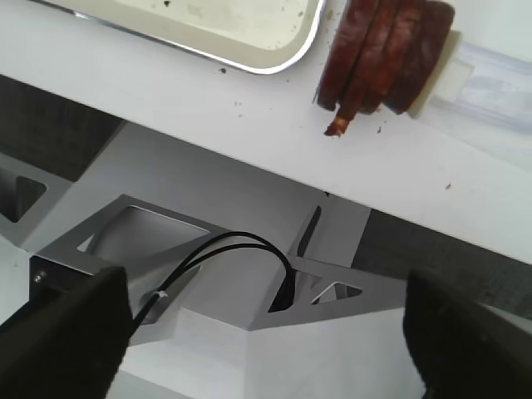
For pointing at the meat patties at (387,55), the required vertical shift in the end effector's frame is up.
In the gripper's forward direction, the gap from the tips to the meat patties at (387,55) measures 7.6 cm.
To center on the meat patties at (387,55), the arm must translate right.
